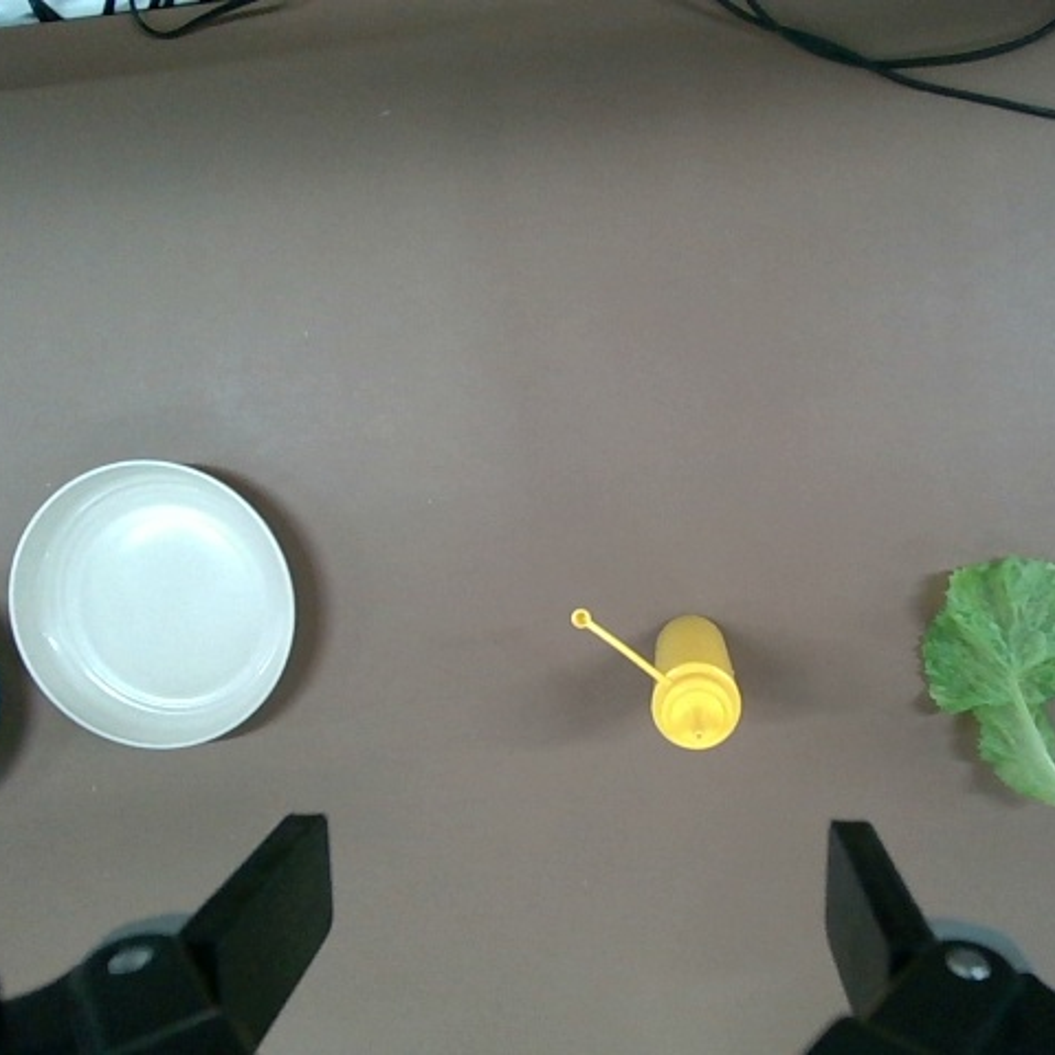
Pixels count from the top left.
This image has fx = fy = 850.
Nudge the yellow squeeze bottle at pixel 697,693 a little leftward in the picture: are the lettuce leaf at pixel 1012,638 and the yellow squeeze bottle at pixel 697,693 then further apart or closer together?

further apart

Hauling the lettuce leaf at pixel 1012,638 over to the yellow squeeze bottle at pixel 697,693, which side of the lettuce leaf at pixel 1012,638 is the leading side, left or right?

left

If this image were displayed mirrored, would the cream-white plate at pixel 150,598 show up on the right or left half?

right

